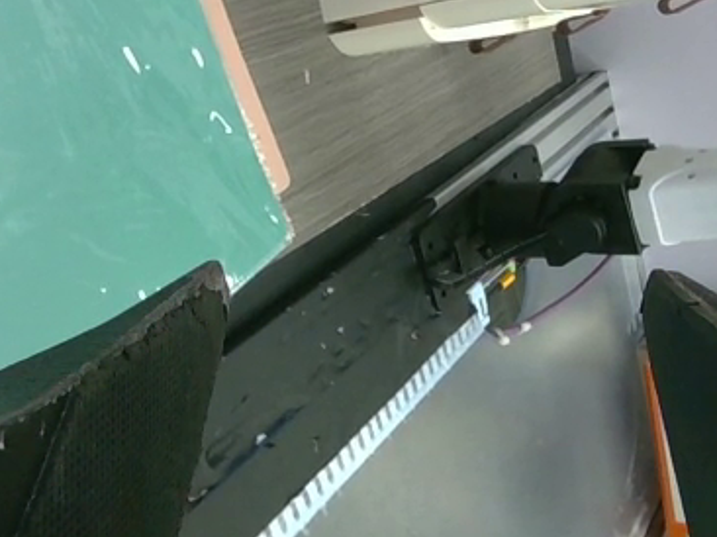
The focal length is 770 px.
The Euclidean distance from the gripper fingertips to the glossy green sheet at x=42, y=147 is 0.256 m.
